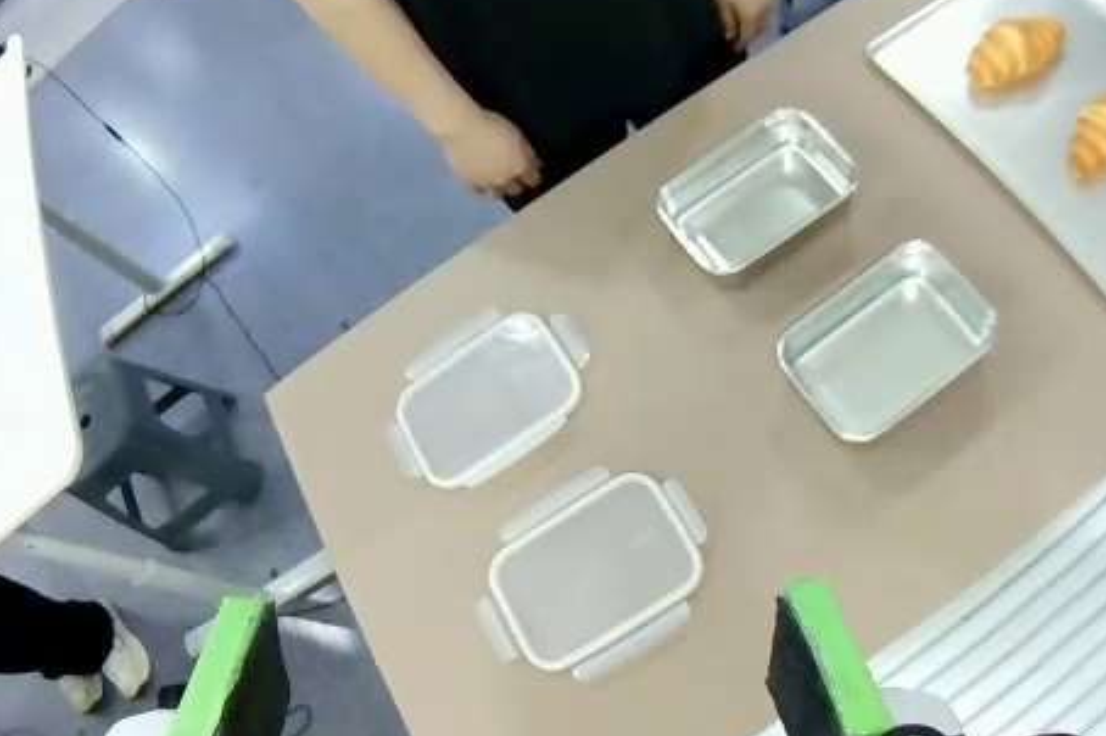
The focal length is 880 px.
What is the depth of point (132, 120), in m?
2.791
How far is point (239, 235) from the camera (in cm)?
237.2
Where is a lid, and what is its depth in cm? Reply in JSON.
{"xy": [495, 391], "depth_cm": 91.2}
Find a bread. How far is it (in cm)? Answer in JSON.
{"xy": [1014, 54], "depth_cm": 80.9}
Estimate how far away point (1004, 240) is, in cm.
78.8
